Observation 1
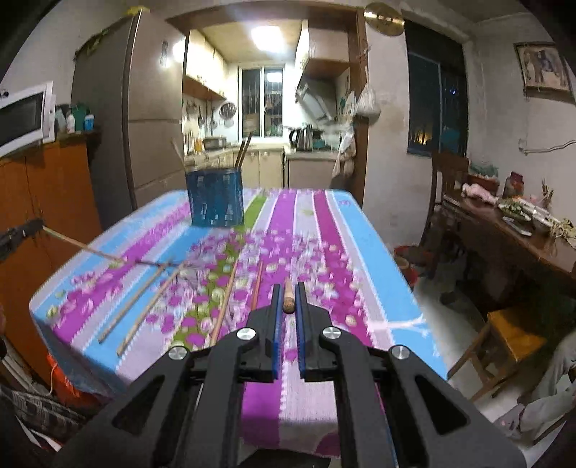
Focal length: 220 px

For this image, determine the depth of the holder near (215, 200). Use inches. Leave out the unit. 19.6
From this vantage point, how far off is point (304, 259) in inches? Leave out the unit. 16.0
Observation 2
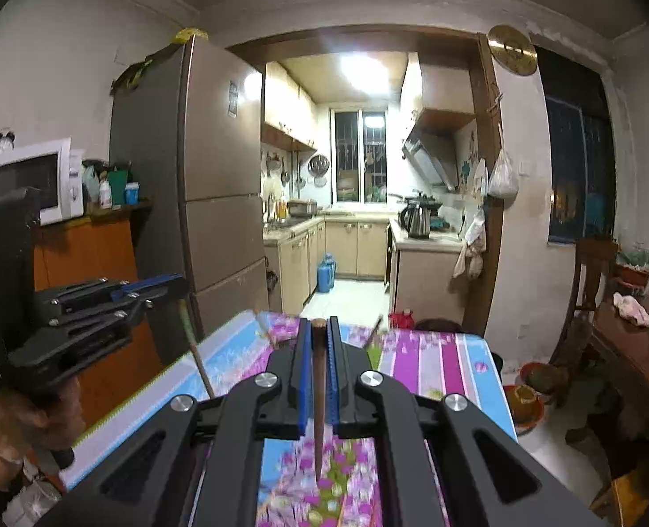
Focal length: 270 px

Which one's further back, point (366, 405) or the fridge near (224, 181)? fridge near (224, 181)
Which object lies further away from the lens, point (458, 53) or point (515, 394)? point (458, 53)
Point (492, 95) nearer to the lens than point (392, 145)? Yes.
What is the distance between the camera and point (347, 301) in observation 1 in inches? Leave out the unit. 12.1
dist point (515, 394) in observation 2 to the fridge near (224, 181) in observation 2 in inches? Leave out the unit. 69.4
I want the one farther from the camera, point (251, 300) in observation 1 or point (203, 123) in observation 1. point (203, 123) in observation 1
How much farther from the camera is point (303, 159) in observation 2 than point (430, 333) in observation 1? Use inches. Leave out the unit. 127.9
